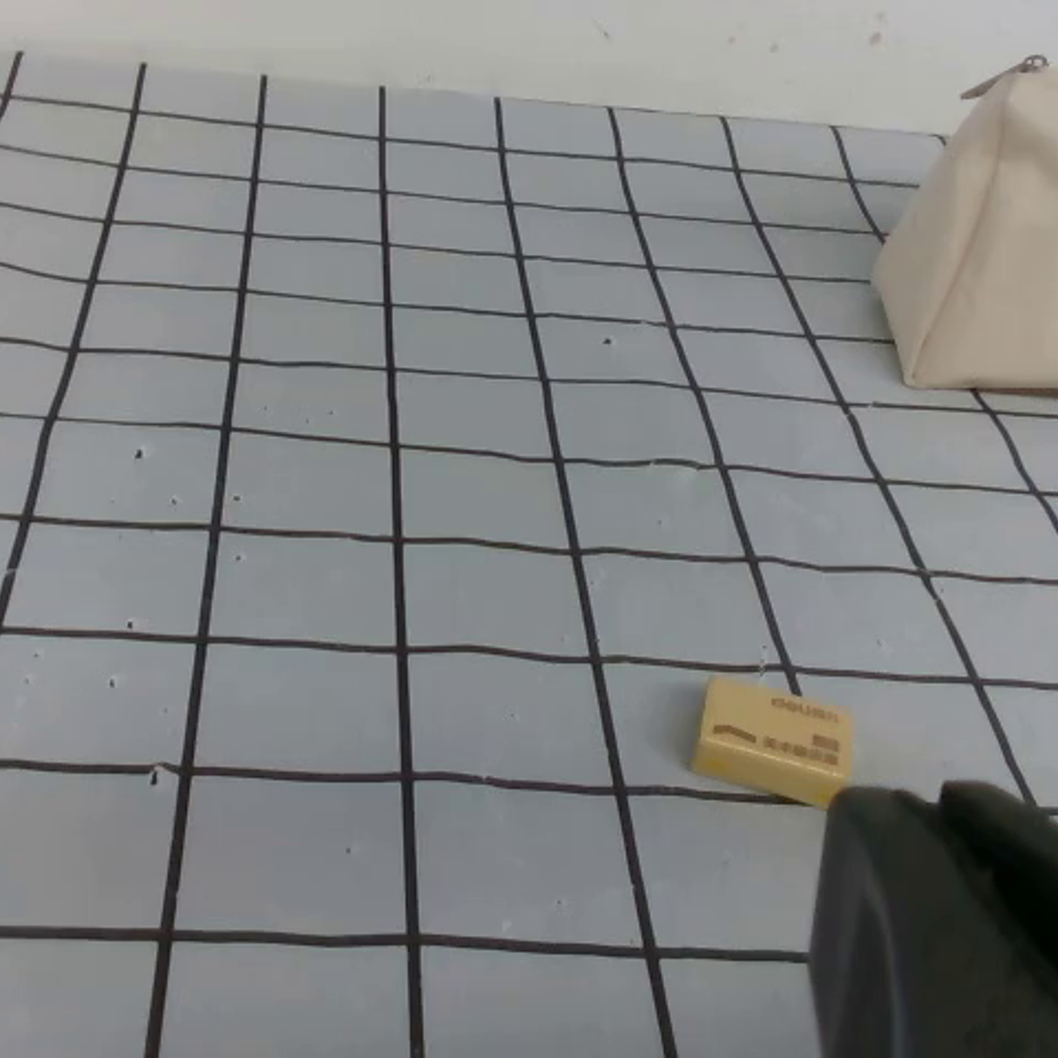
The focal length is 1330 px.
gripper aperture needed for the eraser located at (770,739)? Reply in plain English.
The eraser located at (770,739) is roughly 3.2 centimeters across.
